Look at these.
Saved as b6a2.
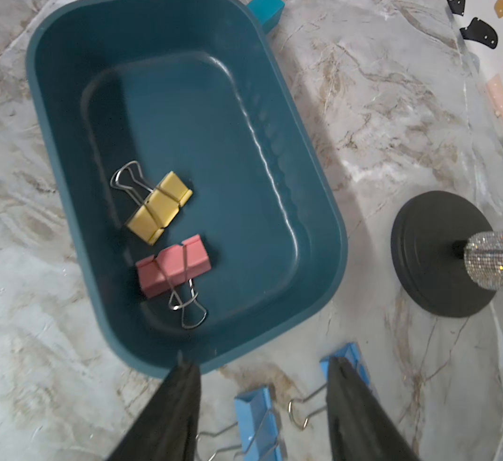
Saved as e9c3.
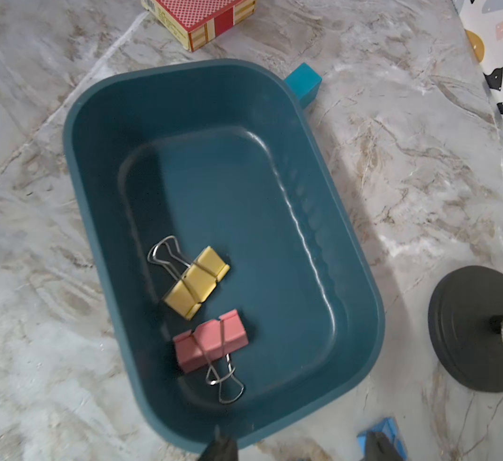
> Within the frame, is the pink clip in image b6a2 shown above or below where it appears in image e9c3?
Above.
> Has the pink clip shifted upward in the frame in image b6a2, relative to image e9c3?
Yes.
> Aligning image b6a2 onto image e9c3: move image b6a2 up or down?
Down.
